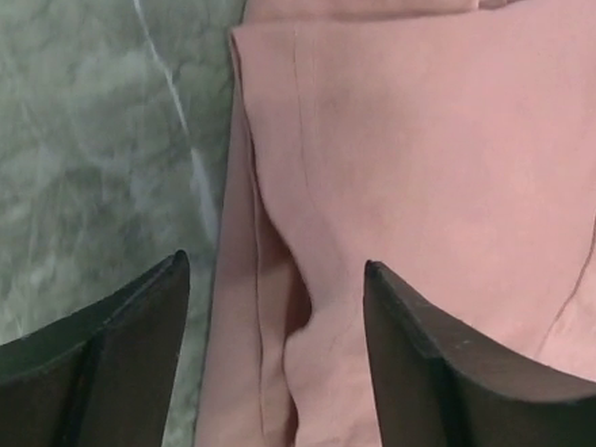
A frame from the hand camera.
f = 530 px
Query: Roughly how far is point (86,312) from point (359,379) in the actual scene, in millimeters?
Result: About 144 mm.
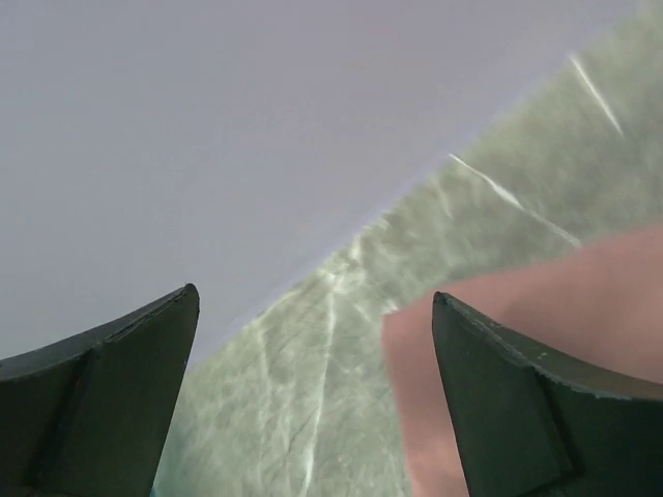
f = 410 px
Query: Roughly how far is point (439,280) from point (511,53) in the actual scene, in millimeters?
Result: About 140 mm.
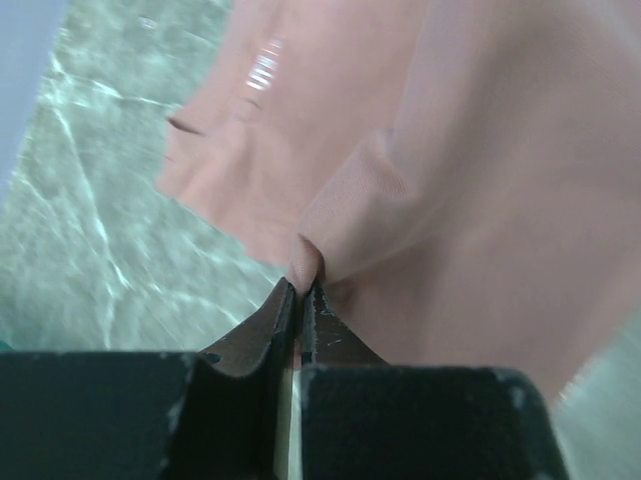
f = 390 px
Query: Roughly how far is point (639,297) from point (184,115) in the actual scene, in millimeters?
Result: About 282 mm.
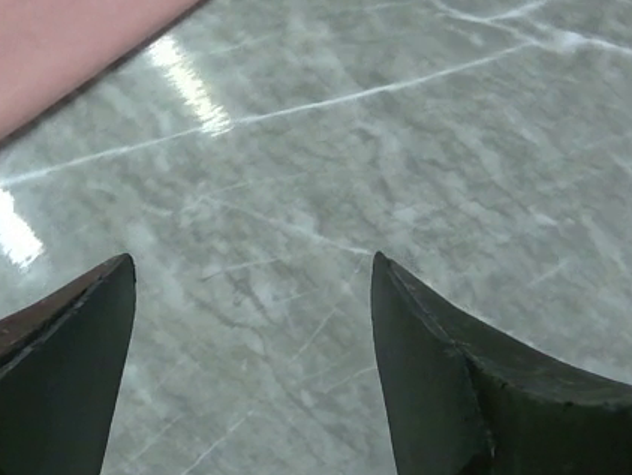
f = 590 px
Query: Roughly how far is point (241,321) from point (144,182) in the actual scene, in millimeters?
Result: About 88 mm.
